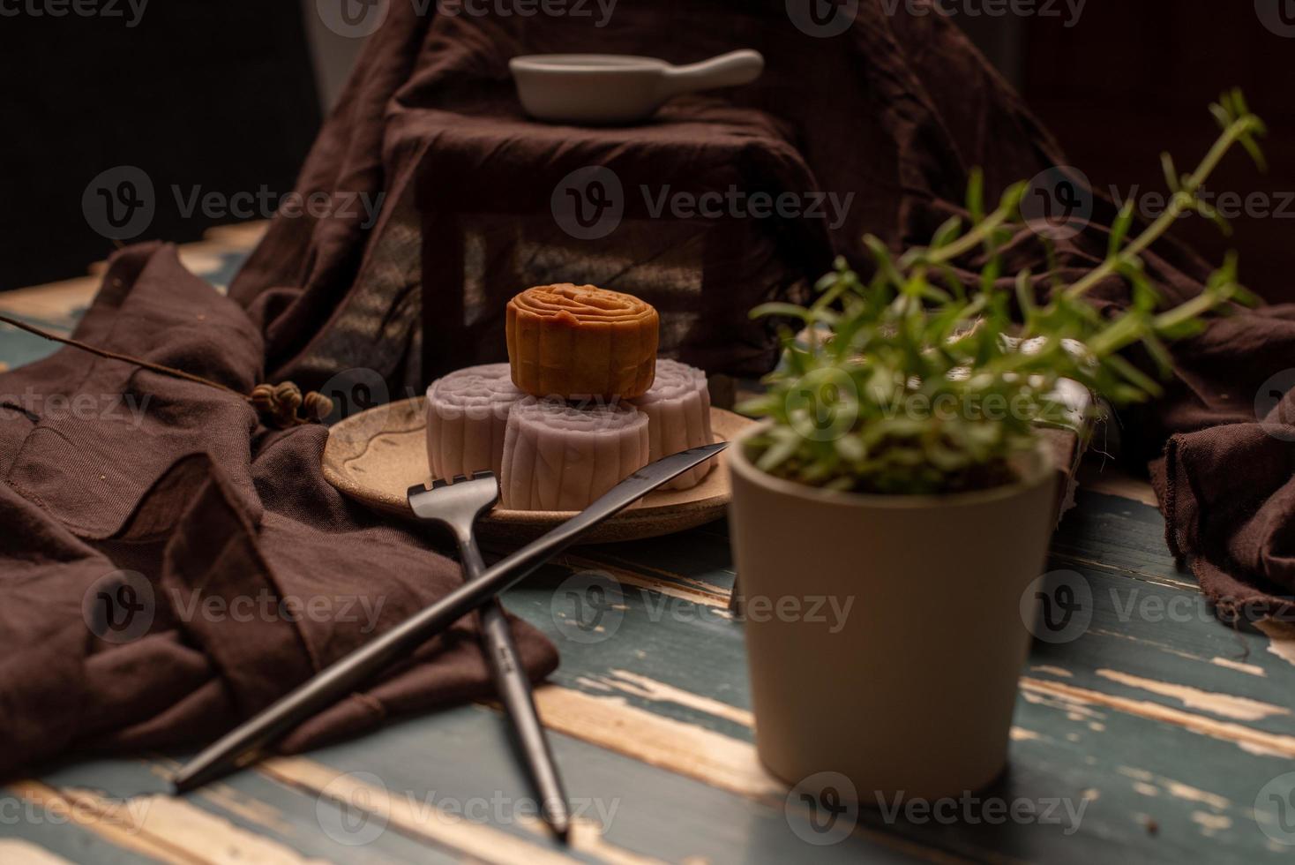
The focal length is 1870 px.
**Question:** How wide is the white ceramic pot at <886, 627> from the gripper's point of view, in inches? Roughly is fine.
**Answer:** It measures about 3 inches.

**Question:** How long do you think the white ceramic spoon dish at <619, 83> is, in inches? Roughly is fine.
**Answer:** About 5 inches, I think.

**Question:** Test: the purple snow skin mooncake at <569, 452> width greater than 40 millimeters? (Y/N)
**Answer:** Y

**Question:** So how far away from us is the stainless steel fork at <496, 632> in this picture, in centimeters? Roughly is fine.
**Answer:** It's about 61 centimeters away.

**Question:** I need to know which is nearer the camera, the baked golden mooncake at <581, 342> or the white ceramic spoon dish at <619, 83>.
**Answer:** Looks like the baked golden mooncake.

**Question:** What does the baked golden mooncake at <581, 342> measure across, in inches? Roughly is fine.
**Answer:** About 2 inches.

